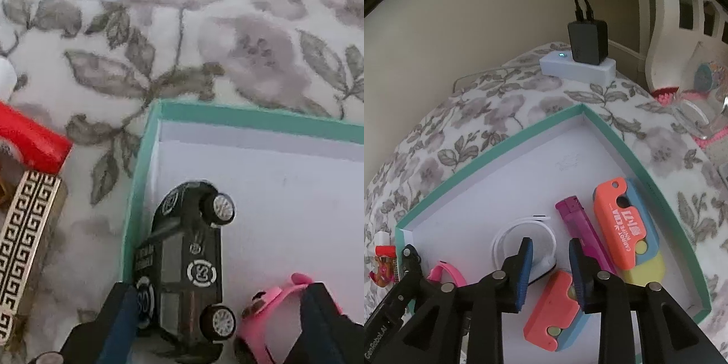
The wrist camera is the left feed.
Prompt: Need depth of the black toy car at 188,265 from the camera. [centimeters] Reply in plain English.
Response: The depth is 12.8 cm.

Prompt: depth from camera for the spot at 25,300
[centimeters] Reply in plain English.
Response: It's roughly 14.5 cm from the lens.

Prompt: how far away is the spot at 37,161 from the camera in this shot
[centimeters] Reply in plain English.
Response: Roughly 16.1 cm.

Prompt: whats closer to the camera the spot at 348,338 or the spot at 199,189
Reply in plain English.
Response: It's the spot at 348,338.

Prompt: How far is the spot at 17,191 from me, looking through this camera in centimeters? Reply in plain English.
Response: Estimated at 15.8 cm.

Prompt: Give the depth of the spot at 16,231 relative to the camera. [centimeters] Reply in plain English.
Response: Depth: 15.1 cm.

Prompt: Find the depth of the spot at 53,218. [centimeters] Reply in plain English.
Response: Around 16.4 cm.

